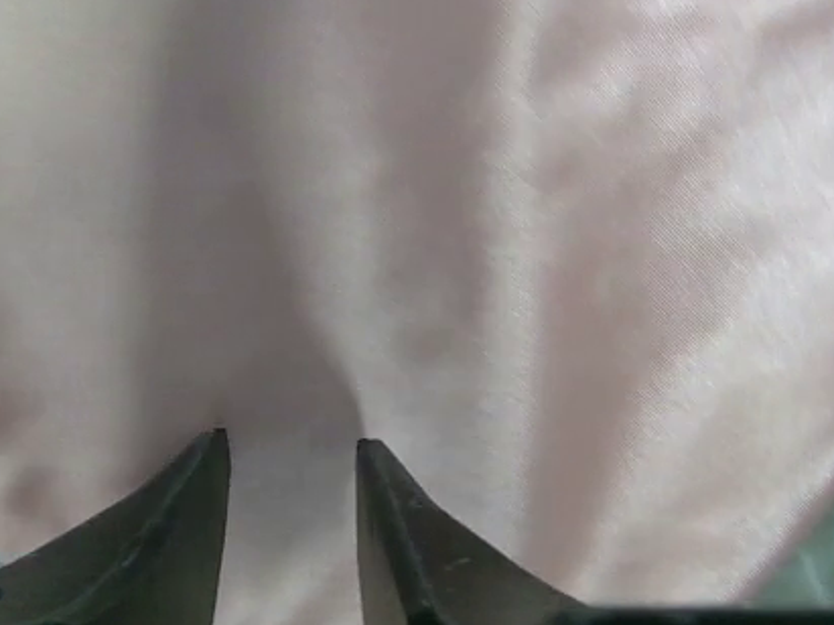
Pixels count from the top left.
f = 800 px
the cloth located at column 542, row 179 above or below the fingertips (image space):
above
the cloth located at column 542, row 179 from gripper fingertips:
7.0 centimeters
